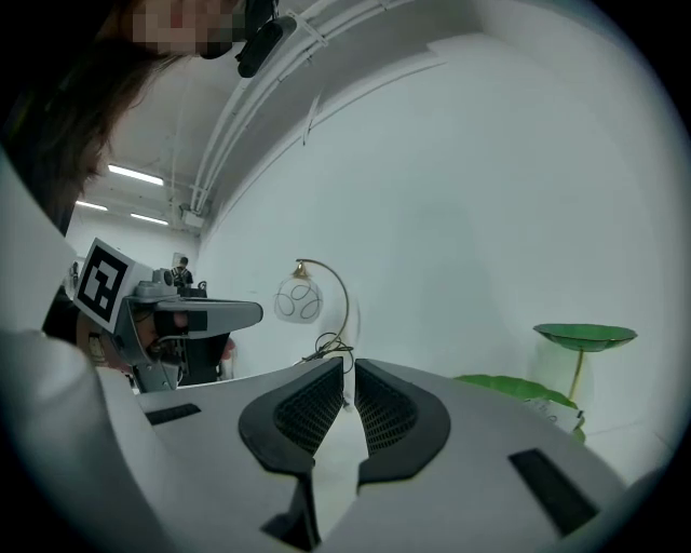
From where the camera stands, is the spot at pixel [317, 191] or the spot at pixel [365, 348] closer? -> The spot at pixel [365, 348]
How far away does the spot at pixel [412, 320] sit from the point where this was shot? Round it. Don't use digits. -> Fifteen inches
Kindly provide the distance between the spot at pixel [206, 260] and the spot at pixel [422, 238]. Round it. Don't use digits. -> One hundred thirty-seven inches
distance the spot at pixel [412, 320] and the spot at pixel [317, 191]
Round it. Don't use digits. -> Twenty-five inches
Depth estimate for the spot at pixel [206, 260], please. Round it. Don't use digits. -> Ninety-seven inches
